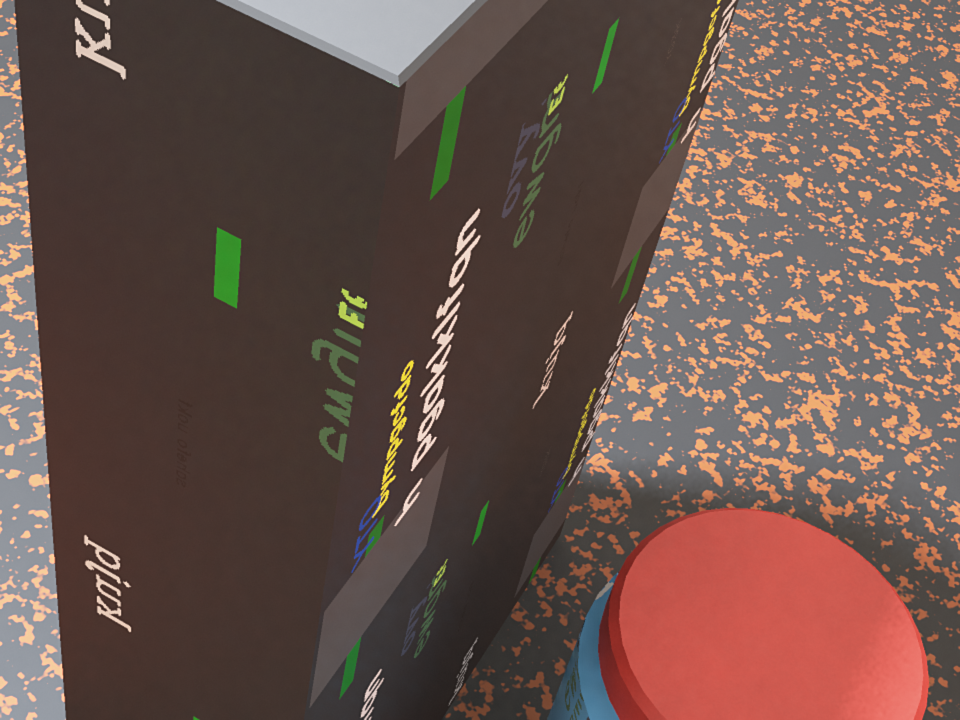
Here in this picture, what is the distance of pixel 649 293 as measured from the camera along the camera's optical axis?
59.4 cm

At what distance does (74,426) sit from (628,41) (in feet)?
0.384

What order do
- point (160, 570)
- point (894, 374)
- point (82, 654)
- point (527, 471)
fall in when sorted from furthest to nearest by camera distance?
point (894, 374), point (527, 471), point (82, 654), point (160, 570)

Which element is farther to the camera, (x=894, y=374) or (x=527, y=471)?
(x=894, y=374)

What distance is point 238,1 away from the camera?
0.190 m

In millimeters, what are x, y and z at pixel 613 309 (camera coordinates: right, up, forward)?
(34, 13, 399)

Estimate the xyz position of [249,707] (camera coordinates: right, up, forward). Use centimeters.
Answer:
(-4.4, -6.6, 30.2)

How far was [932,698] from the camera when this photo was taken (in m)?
0.493

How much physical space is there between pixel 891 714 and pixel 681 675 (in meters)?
0.047

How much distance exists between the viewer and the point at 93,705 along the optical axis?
1.105 ft

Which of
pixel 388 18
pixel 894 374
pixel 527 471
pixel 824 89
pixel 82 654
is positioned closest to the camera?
pixel 388 18

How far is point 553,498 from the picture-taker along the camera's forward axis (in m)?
0.459

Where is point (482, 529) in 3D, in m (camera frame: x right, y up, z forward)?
(0.001, -0.040, 0.375)

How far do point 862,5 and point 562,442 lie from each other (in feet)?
1.332

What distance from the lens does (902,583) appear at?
0.522 meters

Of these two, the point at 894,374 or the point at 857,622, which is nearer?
the point at 857,622

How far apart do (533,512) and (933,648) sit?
0.156 meters

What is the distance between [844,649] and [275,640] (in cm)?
14.0

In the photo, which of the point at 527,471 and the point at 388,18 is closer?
the point at 388,18

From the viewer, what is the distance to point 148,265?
0.230m

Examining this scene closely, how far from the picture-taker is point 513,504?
0.399 meters

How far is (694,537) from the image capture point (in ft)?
1.210

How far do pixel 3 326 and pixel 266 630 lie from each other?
28.8 cm
